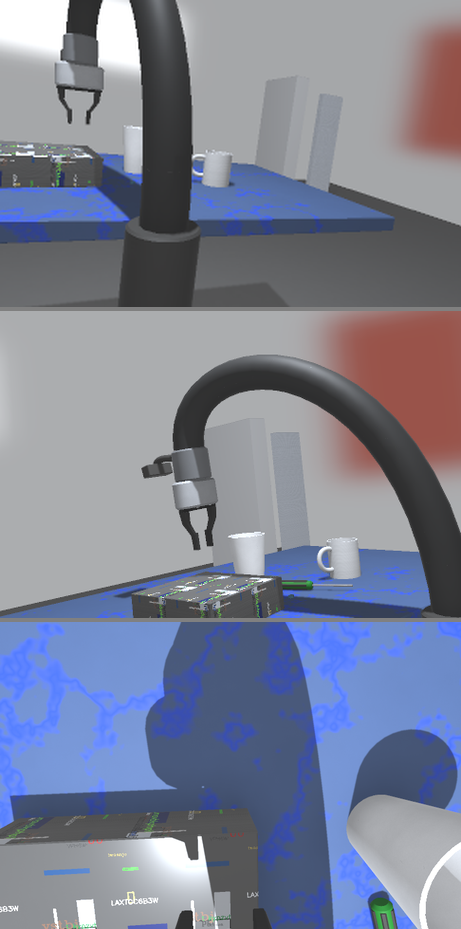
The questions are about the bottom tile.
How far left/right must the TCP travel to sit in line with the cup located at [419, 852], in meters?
0.106 meters to the right

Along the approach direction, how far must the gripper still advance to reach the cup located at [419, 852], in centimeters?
1.3 centimeters

